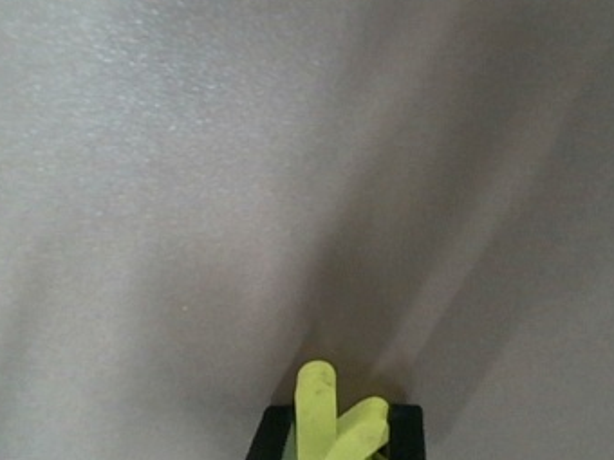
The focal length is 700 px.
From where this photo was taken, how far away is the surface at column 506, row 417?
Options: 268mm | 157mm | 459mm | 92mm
157mm
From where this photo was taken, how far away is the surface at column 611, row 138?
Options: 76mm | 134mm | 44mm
134mm
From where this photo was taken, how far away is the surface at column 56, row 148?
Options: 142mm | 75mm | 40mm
142mm
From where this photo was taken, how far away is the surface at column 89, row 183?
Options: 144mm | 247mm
144mm
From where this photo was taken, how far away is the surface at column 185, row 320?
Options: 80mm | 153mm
153mm
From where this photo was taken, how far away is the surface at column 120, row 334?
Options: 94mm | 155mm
155mm
